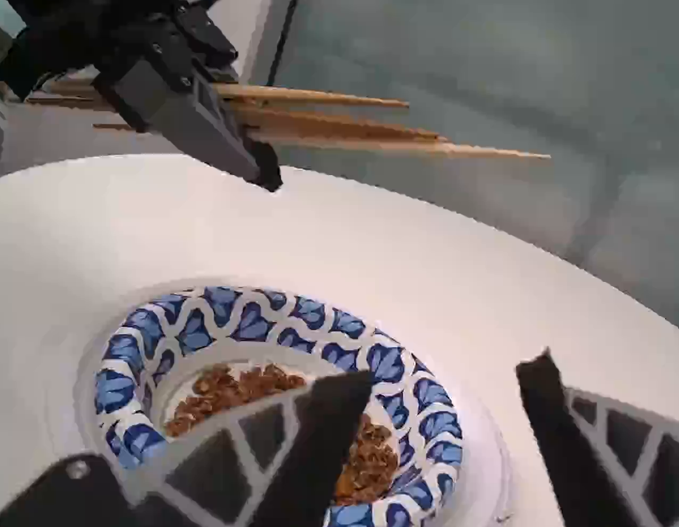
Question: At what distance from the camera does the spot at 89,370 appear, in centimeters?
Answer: Estimated at 27.7 cm.

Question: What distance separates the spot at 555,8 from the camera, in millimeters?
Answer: 878 mm or so.

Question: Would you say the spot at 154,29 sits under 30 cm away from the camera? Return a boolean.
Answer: true

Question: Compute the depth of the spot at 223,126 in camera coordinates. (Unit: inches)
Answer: The camera is 9.8 in from the spot at 223,126.

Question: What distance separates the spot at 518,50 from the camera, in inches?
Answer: Maybe 37.0 in.

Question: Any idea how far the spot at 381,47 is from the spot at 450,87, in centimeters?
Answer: About 21.3 cm.

